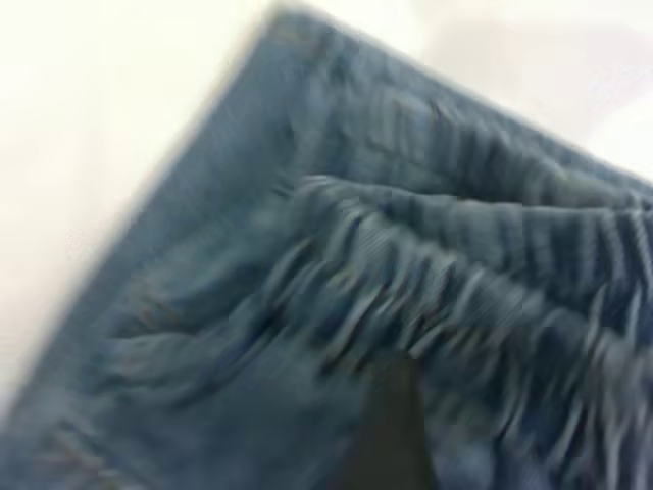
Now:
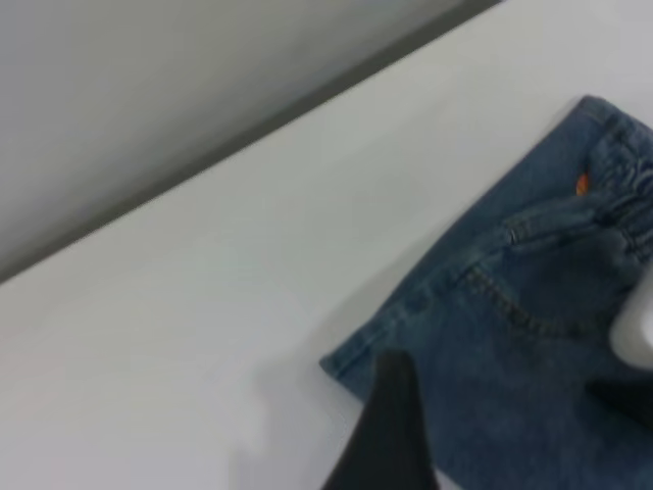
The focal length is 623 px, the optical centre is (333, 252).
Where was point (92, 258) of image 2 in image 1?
out of view
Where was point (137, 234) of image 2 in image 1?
out of view
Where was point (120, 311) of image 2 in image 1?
out of view
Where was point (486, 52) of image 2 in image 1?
out of view
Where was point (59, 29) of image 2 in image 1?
out of view
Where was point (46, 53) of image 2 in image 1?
out of view
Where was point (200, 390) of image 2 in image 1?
out of view
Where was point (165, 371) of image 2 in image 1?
out of view
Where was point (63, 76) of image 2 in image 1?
out of view
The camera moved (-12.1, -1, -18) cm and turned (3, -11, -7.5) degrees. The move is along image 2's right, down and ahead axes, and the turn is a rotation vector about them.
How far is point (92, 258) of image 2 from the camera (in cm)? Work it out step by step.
In image 1: out of view, so can't triangulate
Depth by eye ~ 42.1 cm
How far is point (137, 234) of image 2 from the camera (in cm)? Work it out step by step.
In image 1: out of view, so can't triangulate
Depth by eye ~ 42.8 cm
